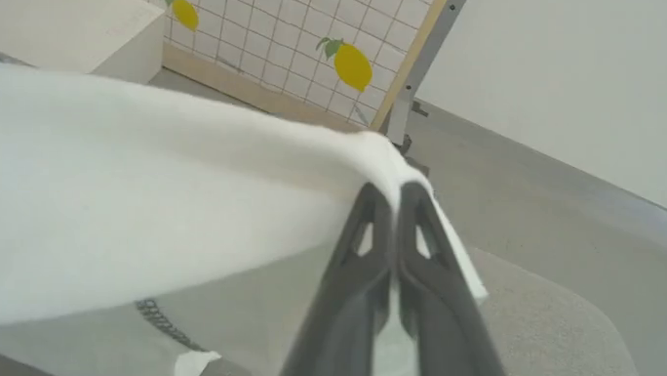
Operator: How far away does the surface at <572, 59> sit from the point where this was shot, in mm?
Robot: 925
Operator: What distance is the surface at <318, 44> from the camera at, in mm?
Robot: 885
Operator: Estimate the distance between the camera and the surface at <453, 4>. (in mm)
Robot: 844
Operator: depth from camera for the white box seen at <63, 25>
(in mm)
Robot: 825
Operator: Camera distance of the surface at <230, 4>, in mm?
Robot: 878
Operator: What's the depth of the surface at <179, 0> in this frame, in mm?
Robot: 903
